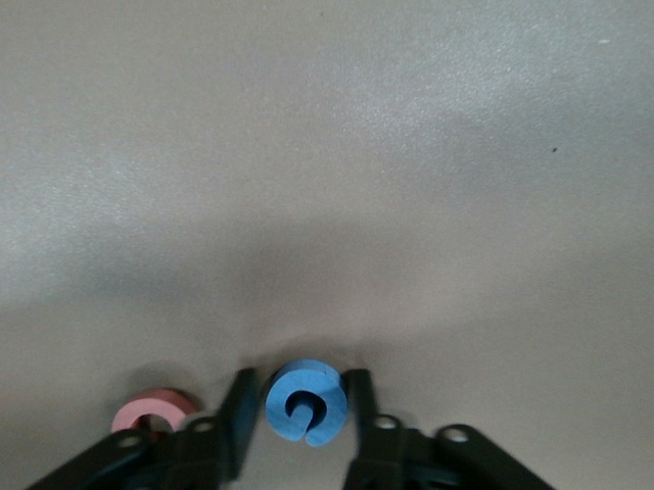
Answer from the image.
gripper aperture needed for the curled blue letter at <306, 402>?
My estimate is 3 centimetres.
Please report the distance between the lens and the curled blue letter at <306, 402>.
Somewhere near 15 centimetres.
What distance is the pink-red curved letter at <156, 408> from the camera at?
Somewhere near 15 centimetres.
